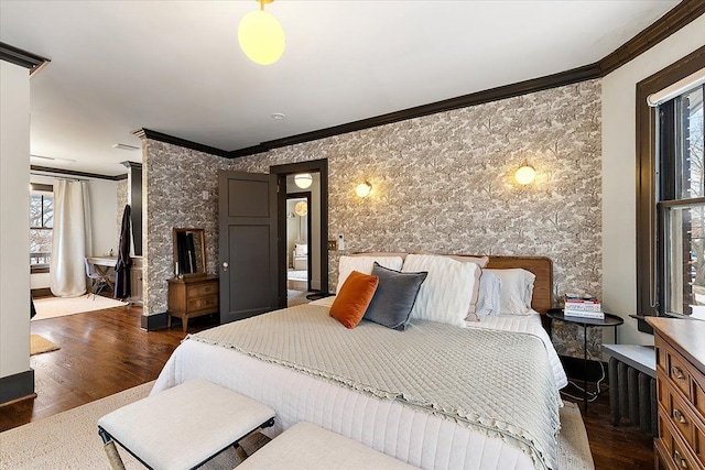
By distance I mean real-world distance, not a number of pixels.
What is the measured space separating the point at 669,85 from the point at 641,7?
514 mm

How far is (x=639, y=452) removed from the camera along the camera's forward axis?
1.86 metres

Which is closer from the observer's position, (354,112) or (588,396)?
(588,396)

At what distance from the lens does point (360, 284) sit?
7.64 ft

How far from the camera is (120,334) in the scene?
4188 millimetres

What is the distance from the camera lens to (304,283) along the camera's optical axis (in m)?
8.07

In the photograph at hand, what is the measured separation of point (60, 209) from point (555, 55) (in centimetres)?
870

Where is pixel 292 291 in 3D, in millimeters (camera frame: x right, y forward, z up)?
(-1392, 7465, -1302)

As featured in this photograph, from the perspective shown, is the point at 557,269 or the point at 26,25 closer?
the point at 26,25

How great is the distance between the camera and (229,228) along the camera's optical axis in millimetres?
4488

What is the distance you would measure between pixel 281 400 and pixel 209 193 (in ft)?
14.2

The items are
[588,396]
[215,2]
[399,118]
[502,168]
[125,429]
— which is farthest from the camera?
[399,118]

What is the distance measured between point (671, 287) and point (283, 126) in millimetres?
3977

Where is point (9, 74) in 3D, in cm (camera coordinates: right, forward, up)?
(-261, 245, 122)

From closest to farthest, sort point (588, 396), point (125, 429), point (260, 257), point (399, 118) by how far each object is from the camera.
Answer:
1. point (125, 429)
2. point (588, 396)
3. point (399, 118)
4. point (260, 257)

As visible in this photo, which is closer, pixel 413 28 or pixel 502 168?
pixel 413 28

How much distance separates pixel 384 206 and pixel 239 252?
220 cm

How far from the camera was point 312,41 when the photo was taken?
2.28 metres

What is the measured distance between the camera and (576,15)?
204 centimetres

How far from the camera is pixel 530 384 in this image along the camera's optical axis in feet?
4.42

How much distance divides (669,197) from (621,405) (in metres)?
1.40

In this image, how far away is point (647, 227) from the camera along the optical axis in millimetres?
2230

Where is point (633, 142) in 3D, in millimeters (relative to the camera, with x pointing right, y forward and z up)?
(2047, 2342, 673)
